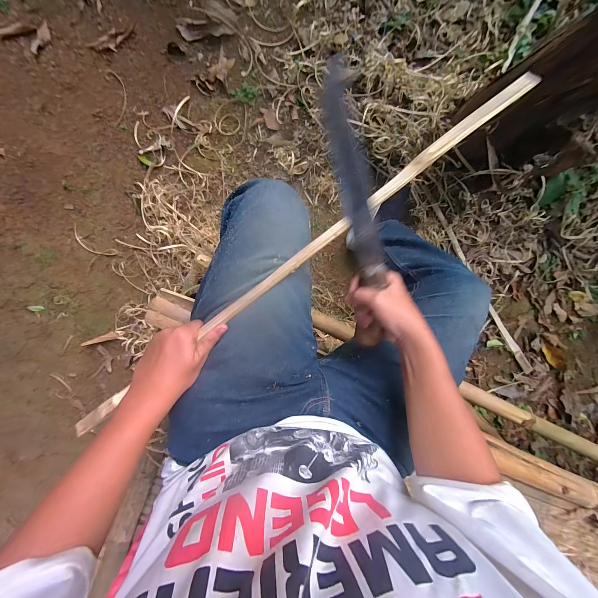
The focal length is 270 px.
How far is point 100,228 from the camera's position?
897 mm

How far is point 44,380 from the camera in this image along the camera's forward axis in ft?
3.22

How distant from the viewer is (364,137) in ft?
2.60

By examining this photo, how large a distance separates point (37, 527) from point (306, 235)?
0.41 metres

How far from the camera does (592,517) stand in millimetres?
635

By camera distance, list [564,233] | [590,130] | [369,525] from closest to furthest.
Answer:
[369,525]
[590,130]
[564,233]

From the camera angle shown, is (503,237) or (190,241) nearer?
(190,241)

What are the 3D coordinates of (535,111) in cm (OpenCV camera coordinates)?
(46.1, -36.5, 51.8)

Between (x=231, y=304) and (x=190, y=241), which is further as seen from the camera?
(x=190, y=241)

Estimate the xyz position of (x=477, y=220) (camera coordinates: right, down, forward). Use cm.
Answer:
(62.3, -27.5, 93.3)

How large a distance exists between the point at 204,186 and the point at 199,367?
720 millimetres

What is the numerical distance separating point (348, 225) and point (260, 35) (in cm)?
86.5

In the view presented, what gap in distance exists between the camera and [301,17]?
2.638 ft

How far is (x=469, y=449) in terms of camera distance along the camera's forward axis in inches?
12.03

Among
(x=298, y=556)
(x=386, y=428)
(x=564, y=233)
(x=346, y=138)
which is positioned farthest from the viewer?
(x=564, y=233)

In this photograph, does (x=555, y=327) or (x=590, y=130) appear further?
(x=555, y=327)

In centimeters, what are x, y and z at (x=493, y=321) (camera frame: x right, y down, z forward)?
(76.8, 8.8, 105.0)

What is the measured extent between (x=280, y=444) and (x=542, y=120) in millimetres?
769

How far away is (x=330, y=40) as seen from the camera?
0.76 metres

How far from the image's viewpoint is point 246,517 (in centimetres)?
21.3

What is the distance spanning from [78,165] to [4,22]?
43.1 centimetres

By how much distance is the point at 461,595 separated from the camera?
0.18 m
